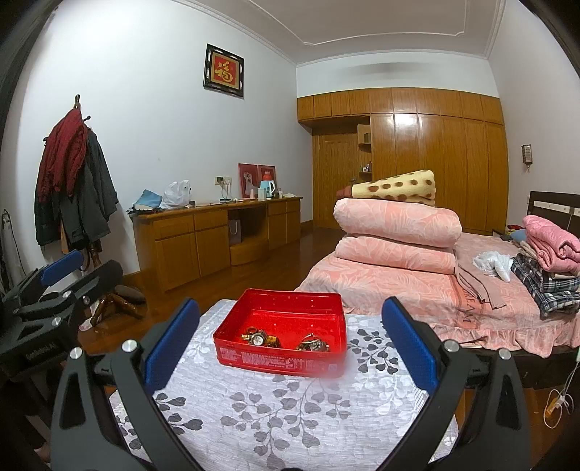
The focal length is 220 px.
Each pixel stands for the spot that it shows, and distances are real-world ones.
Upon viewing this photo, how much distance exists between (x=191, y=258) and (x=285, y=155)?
2.39m

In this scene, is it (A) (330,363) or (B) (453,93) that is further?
(B) (453,93)

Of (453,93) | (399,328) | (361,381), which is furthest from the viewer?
(453,93)

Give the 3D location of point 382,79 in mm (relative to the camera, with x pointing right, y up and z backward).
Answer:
(1485, 2568, -2715)

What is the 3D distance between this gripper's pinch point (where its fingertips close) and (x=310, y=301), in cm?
45.4

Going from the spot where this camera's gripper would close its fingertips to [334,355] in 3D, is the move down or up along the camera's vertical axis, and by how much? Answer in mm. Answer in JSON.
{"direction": "down", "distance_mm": 162}

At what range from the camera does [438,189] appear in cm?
269.8

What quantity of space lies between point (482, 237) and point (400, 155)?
1801 mm

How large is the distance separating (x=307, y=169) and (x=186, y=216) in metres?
2.95

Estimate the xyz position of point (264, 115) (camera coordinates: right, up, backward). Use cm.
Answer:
(-38.7, 178.9, -288.5)

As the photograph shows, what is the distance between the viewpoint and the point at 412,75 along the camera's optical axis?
2.44 metres

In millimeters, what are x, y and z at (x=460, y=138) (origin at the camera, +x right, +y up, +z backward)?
(2493, 1463, -2314)

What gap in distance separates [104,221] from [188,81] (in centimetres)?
171.3

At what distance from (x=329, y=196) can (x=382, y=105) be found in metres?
1.96

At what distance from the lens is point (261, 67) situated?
2627 millimetres

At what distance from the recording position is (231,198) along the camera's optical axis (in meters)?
2.61

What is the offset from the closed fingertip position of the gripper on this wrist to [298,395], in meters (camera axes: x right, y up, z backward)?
(0.011, -0.232, -0.182)

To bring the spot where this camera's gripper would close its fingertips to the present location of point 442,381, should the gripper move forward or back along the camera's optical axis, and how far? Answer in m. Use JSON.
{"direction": "back", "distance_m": 0.083}

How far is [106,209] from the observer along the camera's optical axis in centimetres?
122.1

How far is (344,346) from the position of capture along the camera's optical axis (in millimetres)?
356

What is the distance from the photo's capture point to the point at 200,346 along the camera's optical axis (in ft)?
1.39

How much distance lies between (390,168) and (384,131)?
59.3 centimetres

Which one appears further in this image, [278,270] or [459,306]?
[278,270]

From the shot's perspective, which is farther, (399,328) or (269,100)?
(269,100)

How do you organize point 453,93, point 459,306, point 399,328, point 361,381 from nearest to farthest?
1. point 399,328
2. point 361,381
3. point 459,306
4. point 453,93

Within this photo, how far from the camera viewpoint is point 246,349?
356 millimetres

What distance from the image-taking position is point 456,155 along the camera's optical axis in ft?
7.96
